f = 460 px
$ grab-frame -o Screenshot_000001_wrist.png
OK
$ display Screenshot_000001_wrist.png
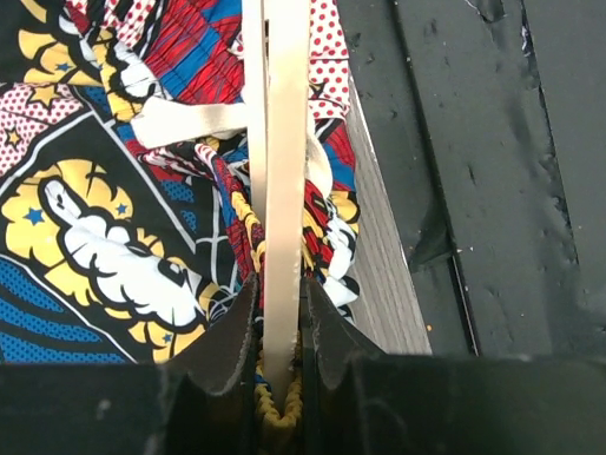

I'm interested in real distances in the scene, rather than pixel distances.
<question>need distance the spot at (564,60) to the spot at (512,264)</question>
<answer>10.8 cm</answer>
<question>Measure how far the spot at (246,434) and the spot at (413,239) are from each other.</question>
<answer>20.9 cm</answer>
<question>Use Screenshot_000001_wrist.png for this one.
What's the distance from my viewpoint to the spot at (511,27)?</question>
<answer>23.5 cm</answer>
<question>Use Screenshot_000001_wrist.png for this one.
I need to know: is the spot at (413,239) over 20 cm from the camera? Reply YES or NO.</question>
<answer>YES</answer>
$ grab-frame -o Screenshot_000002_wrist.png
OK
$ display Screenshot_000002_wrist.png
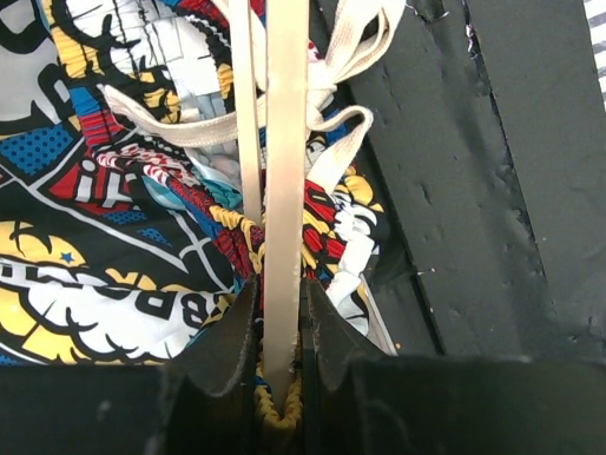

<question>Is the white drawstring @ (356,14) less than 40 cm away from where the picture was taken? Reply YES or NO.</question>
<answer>YES</answer>
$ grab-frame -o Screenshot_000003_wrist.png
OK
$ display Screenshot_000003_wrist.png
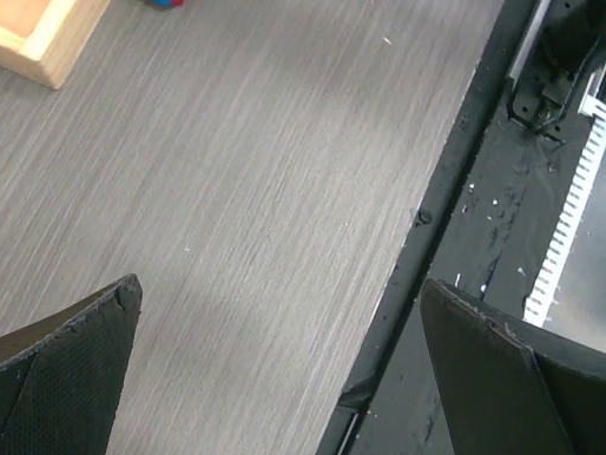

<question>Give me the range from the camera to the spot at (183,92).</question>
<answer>41.7 cm</answer>
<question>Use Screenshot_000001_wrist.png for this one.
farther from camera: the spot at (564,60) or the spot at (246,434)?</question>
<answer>The spot at (564,60)</answer>
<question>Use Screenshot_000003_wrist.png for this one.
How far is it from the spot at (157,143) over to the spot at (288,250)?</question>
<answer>14.9 cm</answer>
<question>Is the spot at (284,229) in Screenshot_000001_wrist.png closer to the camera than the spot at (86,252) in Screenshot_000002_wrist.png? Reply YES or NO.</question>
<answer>YES</answer>
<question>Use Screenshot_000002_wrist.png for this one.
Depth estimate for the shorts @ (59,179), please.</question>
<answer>23.3 cm</answer>
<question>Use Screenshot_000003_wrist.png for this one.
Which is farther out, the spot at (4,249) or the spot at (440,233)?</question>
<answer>The spot at (440,233)</answer>
